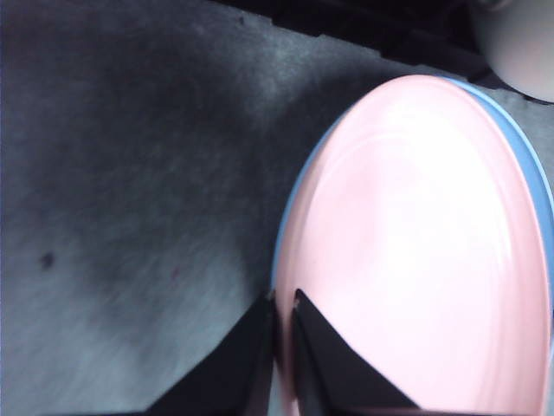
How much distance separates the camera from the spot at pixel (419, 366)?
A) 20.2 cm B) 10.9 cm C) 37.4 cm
A
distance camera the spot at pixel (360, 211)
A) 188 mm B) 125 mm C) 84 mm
A
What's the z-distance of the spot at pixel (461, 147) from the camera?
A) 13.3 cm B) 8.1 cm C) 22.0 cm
C
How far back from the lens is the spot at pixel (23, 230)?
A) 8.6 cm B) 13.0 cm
B
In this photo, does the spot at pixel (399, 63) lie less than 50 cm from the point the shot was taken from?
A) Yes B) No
A
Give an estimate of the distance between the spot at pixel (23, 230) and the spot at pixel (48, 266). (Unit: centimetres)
1.4 cm
